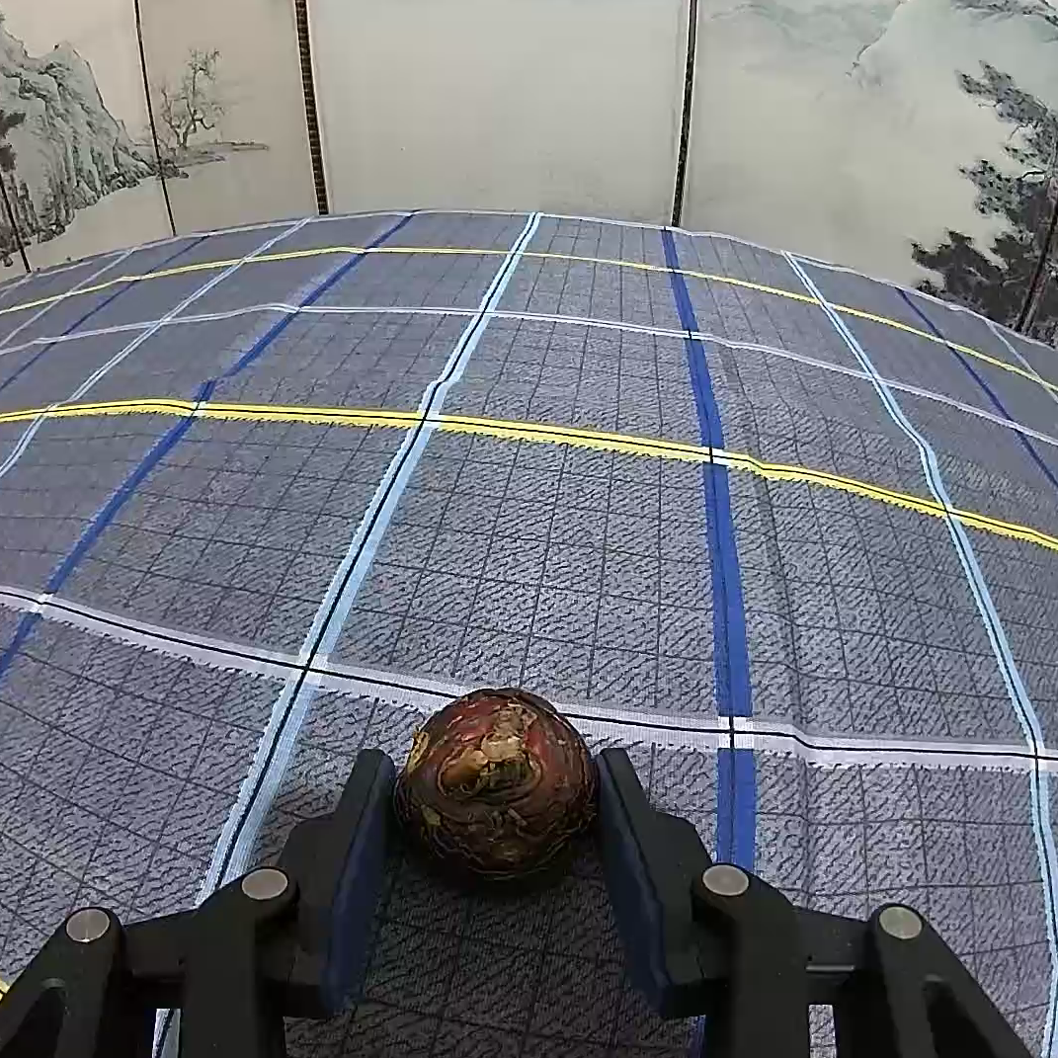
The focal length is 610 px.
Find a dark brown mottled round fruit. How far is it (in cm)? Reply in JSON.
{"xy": [494, 782], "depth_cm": 10.0}
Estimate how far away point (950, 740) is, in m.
0.123
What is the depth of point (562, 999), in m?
0.097
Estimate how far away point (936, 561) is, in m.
0.165
